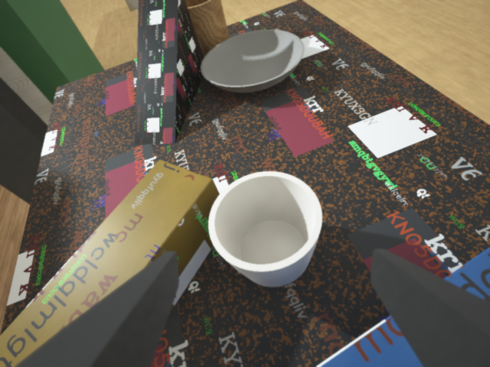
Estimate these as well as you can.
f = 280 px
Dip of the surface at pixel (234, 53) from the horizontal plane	42°
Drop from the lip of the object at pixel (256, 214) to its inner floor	56 mm
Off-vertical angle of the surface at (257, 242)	90°
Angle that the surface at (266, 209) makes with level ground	81°
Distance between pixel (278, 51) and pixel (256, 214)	287 mm
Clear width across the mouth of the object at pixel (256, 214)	72 mm
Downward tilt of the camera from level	51°
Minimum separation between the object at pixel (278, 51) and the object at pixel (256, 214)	165 mm
